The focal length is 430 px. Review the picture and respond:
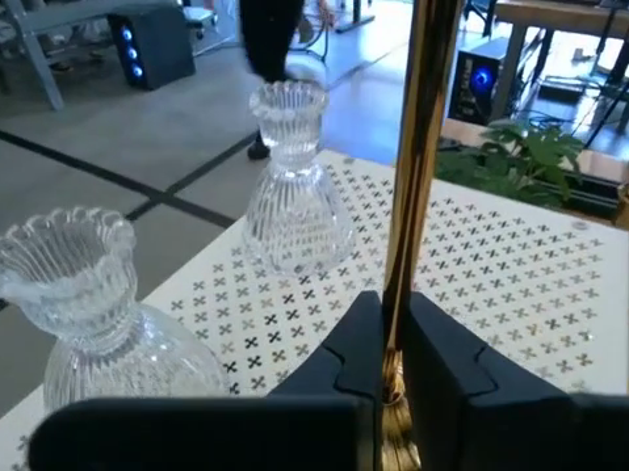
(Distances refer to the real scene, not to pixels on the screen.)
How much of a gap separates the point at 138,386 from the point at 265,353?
0.213 ft

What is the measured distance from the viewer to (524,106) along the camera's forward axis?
2.29m

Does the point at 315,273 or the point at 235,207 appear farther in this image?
the point at 235,207

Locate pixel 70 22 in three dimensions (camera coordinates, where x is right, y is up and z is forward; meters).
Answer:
(-1.585, 1.390, 2.925)

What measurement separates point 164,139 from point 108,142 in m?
0.31

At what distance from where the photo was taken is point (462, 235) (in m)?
0.27

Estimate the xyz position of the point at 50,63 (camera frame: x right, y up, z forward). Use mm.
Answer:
(-1885, 1236, 3229)

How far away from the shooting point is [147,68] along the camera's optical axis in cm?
308.1

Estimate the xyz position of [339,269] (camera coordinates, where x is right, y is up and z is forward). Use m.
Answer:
(0.015, -0.020, 0.248)

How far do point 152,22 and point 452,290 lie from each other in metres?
3.36

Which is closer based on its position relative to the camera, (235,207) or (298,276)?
(298,276)

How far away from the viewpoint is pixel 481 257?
0.25 m

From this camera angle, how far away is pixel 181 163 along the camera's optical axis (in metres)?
2.33

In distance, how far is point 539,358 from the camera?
191 mm

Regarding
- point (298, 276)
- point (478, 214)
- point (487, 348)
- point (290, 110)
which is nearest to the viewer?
point (487, 348)

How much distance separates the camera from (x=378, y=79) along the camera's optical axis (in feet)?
10.46

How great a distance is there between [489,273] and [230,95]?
121.01 inches

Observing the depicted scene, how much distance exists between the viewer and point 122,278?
14.0cm

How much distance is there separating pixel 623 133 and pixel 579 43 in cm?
107.2

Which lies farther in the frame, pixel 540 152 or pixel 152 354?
pixel 540 152

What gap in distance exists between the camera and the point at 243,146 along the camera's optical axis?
2.46 m

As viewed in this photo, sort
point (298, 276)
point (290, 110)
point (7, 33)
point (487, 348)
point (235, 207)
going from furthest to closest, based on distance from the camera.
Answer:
point (7, 33)
point (235, 207)
point (298, 276)
point (290, 110)
point (487, 348)

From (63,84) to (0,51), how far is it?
1.724ft
